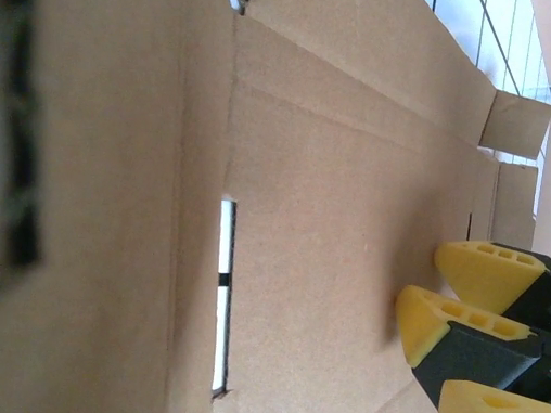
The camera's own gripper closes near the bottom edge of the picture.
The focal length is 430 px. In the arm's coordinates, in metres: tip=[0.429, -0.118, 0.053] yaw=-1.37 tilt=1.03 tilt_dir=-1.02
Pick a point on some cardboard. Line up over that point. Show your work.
Cardboard: at (331, 108)
Where the gripper would land: (183, 356)
Gap right in the picture ≈ 0.072 m
Gap up in the picture ≈ 0.073 m
Picture right, in the arm's axes = (cos(yaw), sin(yaw)) = (cos(-1.37), sin(-1.37)) = (0.199, -0.980)
Picture up, in the arm's axes = (-sin(yaw), cos(yaw)) = (0.980, 0.199)
Move = gap right × picture right + gap up × picture up = 0.072 × (0.199, -0.980) + 0.073 × (0.980, 0.199) = (0.086, -0.056) m
Goal = tip + move = (0.429, -0.118) + (0.086, -0.056) = (0.515, -0.174) m
Length of the move = √(0.086² + (-0.056)²) = 0.103 m
Lined up before the move (within 0.02 m)? 0.103 ≥ 0.02, so no
